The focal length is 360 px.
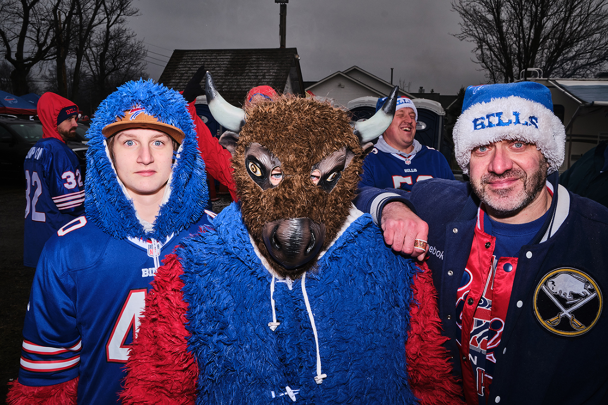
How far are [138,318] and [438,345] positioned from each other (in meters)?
1.30

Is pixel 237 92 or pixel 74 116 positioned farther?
pixel 237 92

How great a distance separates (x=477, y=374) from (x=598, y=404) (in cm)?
43

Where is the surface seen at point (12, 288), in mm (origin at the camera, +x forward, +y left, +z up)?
(4914, 3962, -1171)

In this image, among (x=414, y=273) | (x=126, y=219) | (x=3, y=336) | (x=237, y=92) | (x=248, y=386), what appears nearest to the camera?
(x=248, y=386)

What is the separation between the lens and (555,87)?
30.8 feet

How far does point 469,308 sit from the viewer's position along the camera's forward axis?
60.7 inches

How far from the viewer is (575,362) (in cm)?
138

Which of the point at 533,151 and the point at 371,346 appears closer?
the point at 371,346

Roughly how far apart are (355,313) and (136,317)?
40.0 inches

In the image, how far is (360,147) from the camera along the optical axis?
1431mm

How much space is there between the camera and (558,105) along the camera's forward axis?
33.6ft

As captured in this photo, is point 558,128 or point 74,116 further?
point 74,116

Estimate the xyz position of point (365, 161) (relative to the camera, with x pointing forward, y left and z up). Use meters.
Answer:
(3.89, -0.67, 0.44)

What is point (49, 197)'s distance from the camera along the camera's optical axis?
11.3 feet

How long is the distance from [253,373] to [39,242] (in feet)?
10.9

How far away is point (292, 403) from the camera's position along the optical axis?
1249 millimetres

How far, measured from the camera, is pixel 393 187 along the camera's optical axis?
3.91 m

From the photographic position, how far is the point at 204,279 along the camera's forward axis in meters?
1.31

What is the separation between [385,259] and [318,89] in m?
27.9

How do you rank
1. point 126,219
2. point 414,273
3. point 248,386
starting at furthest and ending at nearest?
point 126,219
point 414,273
point 248,386

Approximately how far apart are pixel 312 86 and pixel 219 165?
25154 millimetres

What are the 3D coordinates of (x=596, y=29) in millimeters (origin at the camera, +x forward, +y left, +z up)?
(15422, -12498, 7385)
